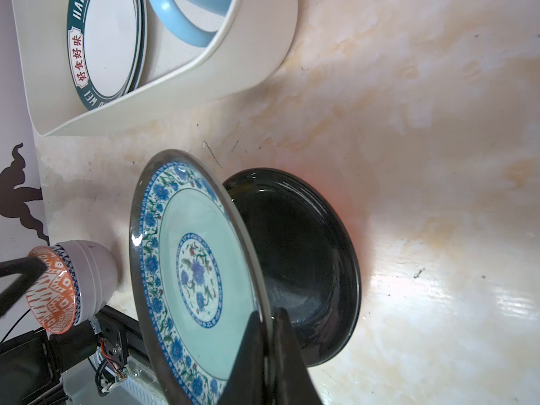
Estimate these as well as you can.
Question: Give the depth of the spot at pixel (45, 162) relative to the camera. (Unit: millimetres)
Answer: Approximately 509 millimetres.

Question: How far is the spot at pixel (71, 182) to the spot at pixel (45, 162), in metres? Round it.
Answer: Looks like 0.15 metres.

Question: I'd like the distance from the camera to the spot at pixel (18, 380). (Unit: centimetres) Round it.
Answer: 32 centimetres.

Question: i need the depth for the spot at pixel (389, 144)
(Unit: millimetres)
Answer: About 148 millimetres from the camera.

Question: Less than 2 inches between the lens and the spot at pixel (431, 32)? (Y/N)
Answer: N.

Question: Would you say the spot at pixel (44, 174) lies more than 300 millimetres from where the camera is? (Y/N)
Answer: Y.

